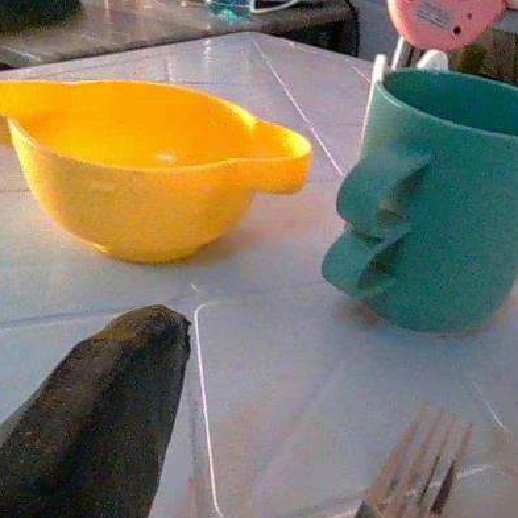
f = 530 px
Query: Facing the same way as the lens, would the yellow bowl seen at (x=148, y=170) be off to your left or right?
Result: left
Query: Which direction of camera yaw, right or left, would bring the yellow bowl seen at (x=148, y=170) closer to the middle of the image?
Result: left
